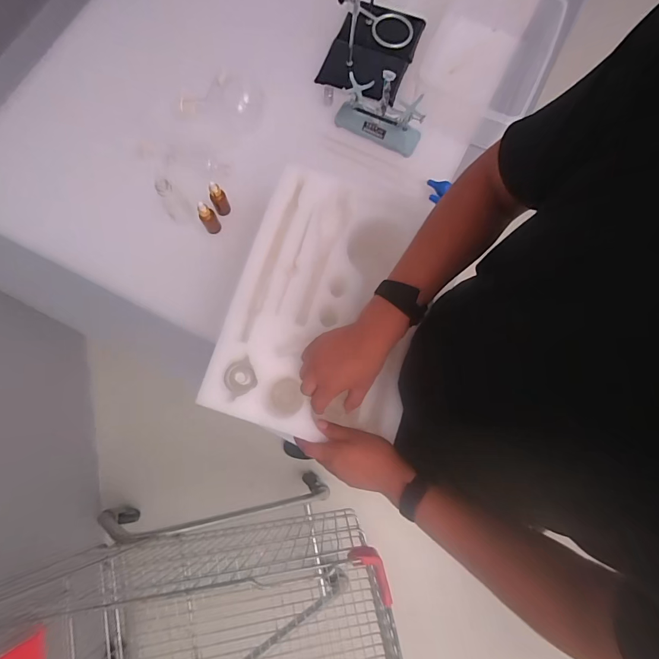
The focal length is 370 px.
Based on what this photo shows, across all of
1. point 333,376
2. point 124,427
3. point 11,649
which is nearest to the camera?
point 333,376

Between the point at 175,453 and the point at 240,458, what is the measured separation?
0.258m

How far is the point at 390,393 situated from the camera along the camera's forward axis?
0.564m

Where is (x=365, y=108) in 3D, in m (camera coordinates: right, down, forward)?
(0.076, -0.468, 0.775)

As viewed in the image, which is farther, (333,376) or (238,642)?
(238,642)

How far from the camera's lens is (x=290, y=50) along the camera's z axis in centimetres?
131.7

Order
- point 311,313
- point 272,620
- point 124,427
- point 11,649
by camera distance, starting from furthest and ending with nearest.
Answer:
point 124,427 → point 272,620 → point 11,649 → point 311,313

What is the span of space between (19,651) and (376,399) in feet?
2.946

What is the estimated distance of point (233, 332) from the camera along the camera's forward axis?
1.944ft

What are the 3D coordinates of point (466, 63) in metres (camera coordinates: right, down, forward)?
(0.326, -0.631, 0.867)

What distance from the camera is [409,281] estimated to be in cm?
47.9

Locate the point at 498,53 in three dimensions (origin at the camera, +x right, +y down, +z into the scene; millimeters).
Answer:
(402, -656, 868)

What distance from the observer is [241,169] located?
77.4 centimetres

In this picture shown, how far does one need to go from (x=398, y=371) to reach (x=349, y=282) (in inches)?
6.49

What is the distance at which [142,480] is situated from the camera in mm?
1407

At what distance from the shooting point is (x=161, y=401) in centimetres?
145.7

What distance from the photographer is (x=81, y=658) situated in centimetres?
85.1

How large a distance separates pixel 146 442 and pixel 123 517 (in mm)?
267

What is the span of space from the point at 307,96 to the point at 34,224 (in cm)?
65.8

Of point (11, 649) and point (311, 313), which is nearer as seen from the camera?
point (311, 313)

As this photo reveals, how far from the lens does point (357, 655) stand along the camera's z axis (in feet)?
2.915

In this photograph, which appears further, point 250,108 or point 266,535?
point 266,535

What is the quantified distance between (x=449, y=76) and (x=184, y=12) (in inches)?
33.32
